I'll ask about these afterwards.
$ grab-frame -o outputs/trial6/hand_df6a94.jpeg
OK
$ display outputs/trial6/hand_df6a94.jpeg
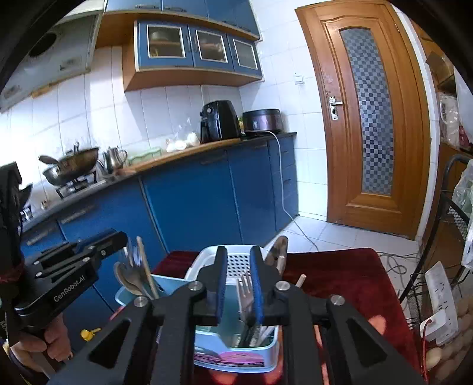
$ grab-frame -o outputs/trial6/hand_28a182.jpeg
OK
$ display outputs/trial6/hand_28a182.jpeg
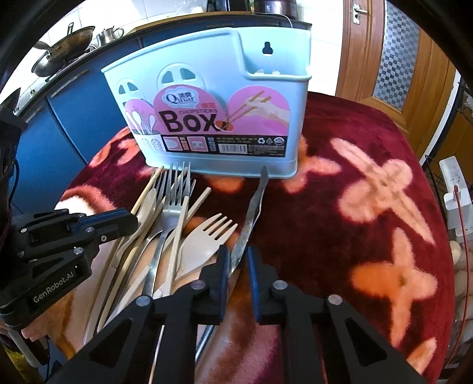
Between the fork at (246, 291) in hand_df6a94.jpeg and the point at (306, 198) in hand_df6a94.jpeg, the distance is 1558 mm.
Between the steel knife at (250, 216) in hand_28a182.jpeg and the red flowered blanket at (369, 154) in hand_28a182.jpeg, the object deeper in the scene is the red flowered blanket.
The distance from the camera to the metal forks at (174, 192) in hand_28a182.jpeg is 164 mm.
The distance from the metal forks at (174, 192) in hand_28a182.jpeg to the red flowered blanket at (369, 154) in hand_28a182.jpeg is 248 mm.
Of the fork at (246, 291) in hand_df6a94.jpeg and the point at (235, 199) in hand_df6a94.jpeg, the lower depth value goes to the fork at (246, 291) in hand_df6a94.jpeg.
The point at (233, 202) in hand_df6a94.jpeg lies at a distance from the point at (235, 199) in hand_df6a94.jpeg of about 23 mm.
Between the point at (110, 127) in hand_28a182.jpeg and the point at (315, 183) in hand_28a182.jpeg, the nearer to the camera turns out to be the point at (315, 183) in hand_28a182.jpeg.
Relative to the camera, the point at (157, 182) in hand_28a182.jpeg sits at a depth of 175 mm.
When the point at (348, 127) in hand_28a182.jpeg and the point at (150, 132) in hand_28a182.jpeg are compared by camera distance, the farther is the point at (348, 127) in hand_28a182.jpeg.
